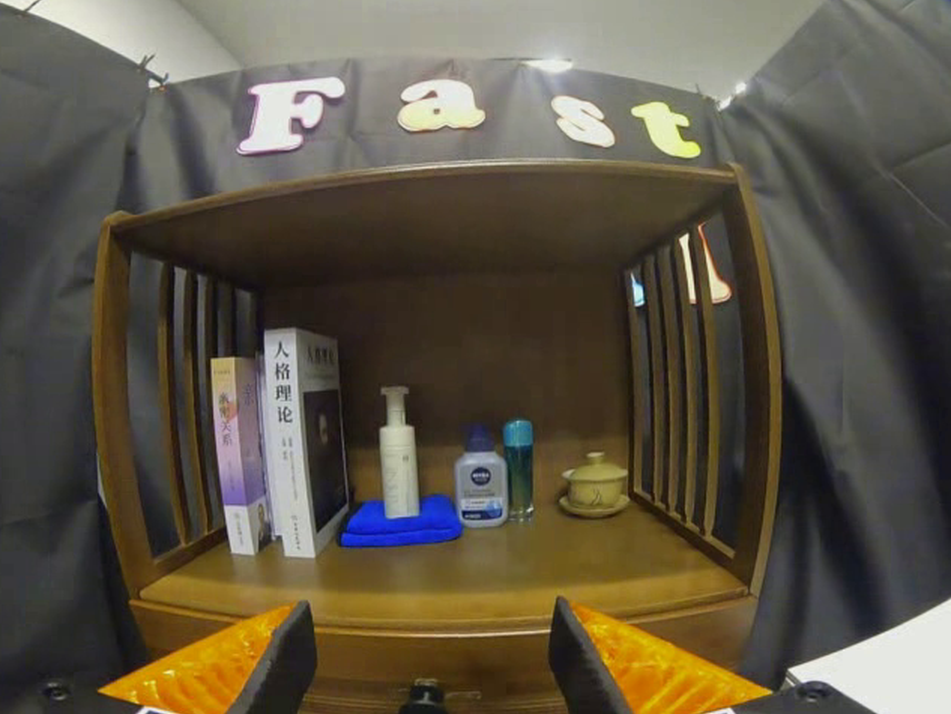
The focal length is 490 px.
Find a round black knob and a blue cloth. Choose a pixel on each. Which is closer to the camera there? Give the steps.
Round black knob: pixel (424, 713), depth ~ 29.3 cm
Blue cloth: pixel (370, 532), depth ~ 52.2 cm
Compare the depths: 29.3 < 52.2
Closer to the camera: round black knob
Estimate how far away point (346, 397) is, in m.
0.690
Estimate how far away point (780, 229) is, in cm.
102.7
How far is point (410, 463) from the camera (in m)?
0.586
